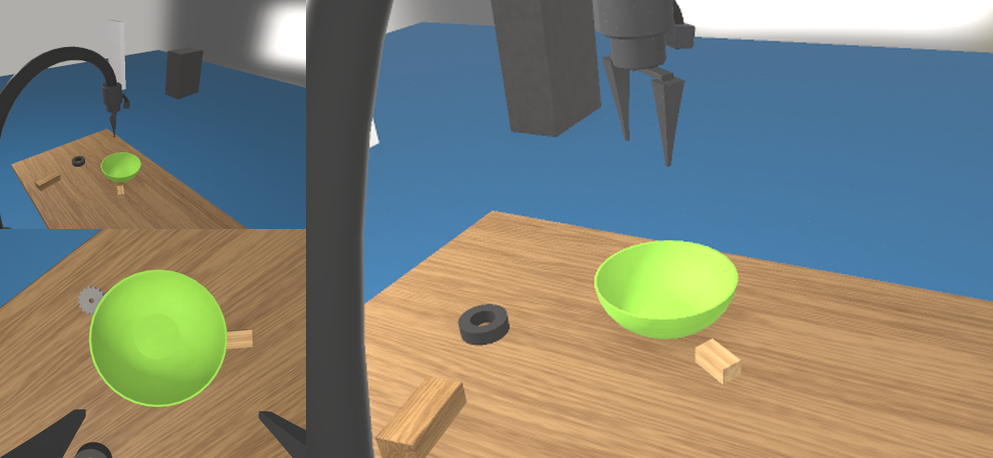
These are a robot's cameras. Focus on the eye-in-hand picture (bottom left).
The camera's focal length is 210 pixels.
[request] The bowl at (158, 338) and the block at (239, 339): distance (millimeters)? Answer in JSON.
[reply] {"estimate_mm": 121}
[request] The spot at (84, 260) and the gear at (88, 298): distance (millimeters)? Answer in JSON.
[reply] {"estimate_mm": 59}
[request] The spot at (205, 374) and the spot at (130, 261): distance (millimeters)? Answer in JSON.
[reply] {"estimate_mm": 199}
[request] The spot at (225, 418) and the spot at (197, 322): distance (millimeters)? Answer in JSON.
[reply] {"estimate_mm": 168}
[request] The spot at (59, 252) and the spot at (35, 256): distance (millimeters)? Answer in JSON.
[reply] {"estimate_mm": 121}
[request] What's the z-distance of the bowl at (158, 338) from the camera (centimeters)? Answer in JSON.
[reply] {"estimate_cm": 33.4}
